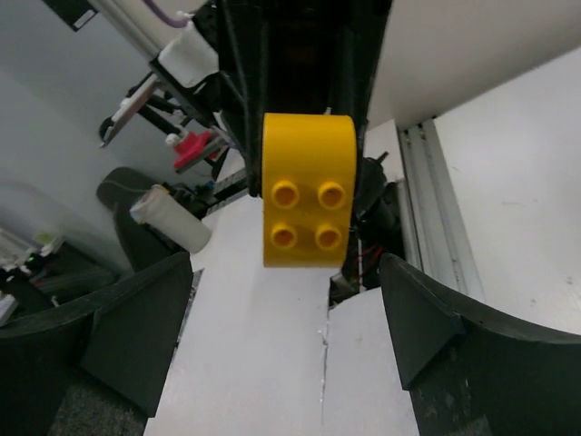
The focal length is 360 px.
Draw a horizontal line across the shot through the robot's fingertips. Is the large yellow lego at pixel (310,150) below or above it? above
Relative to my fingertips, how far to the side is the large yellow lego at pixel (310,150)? 1 cm right
